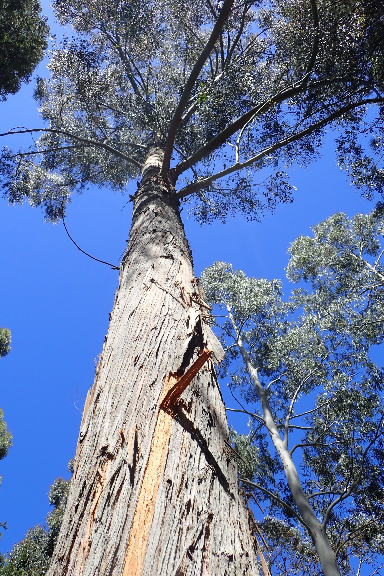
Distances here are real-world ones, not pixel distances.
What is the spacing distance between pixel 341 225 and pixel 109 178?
10118 mm

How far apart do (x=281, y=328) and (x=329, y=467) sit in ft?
14.7

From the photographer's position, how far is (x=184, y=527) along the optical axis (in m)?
0.96

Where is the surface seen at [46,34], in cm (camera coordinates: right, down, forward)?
(-401, -698, 952)

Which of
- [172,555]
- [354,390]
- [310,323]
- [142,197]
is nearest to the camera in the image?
[172,555]

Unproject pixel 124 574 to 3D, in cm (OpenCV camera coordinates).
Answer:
(-16, 69, 83)

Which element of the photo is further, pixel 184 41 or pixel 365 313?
pixel 365 313

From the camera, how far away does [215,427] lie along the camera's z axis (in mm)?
1401

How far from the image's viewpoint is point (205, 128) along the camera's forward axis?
704 centimetres

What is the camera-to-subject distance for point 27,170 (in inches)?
379

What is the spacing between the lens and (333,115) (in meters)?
3.93

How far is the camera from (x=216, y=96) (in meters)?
5.75

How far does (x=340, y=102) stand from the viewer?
5.60 metres

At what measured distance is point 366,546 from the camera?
7672mm

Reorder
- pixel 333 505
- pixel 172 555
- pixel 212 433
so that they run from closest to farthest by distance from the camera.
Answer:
pixel 172 555, pixel 212 433, pixel 333 505

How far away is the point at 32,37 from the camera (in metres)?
8.86

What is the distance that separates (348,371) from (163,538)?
10.4m

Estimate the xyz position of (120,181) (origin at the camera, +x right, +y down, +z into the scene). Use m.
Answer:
(-2.18, -3.26, 10.62)

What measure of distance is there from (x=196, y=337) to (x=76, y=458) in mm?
707

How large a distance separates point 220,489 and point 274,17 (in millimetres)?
11775

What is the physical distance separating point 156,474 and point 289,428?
9.77 metres

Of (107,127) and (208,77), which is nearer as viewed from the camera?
(107,127)
